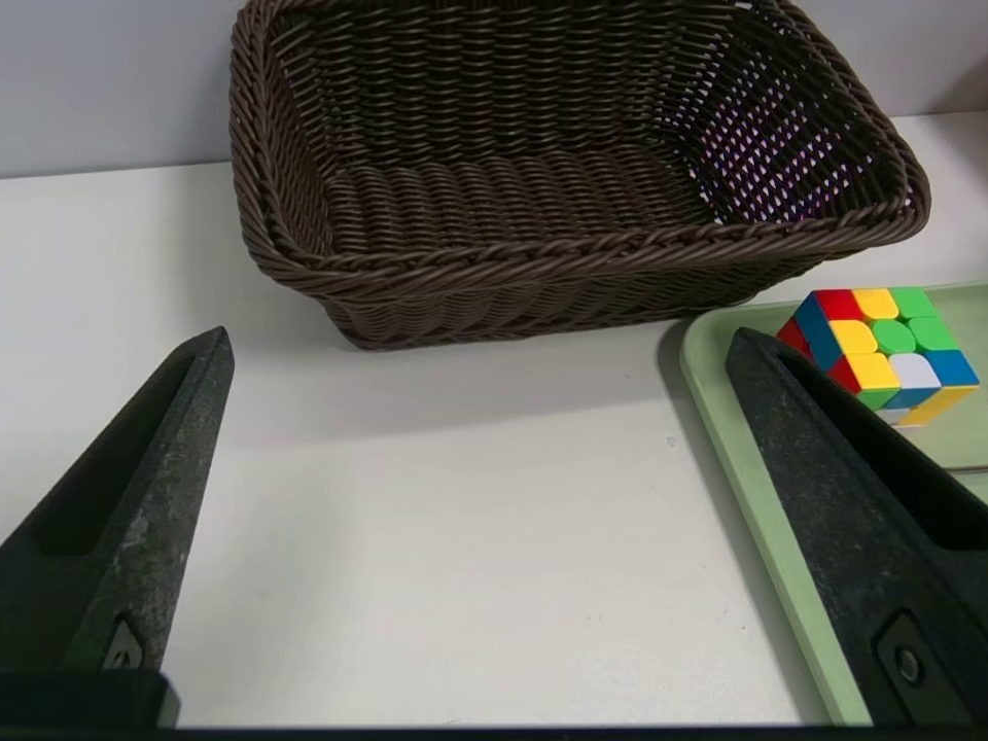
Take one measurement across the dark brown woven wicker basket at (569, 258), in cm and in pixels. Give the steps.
True span ≈ 29.8 cm
Edge pixels: (234, 174), (925, 174)
Span in pixels = 925 - 234 = 691 px
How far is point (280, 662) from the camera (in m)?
0.27
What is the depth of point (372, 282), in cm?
24.9
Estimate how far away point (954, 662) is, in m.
0.07
